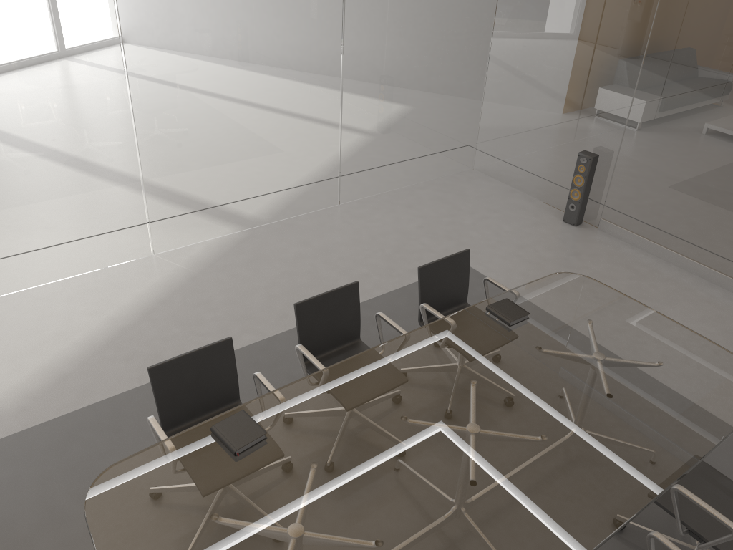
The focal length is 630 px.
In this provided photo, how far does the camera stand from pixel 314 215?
6.06 m

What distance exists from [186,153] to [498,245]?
110 inches

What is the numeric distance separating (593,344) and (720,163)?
104 inches

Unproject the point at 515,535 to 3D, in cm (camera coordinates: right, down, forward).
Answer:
(54, 95, 232)

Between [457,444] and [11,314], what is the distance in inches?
136

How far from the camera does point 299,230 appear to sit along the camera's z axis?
5.79 metres

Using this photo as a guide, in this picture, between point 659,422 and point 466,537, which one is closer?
point 466,537

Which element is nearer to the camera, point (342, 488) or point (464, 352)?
point (342, 488)

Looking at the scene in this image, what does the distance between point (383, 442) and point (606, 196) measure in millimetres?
4196

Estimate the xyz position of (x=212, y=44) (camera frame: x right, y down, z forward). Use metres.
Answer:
(-1.17, -1.74, 4.80)

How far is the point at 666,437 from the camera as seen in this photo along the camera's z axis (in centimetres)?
277

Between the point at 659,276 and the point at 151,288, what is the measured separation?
4.17 meters

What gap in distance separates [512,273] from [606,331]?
192cm

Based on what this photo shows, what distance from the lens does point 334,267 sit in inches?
207

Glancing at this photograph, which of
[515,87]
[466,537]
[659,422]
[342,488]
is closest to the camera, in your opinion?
[466,537]

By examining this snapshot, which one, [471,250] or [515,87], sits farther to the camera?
[515,87]

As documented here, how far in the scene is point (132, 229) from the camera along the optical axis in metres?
5.08

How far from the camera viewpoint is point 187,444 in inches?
103

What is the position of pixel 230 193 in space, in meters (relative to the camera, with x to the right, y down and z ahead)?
(-1.17, -0.70, 5.48)

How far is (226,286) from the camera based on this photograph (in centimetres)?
494

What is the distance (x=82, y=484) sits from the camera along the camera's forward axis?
329 centimetres

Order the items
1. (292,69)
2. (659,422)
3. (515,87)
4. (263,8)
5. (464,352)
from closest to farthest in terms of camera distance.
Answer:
(659,422) → (464,352) → (263,8) → (292,69) → (515,87)

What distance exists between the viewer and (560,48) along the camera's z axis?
5.89 metres
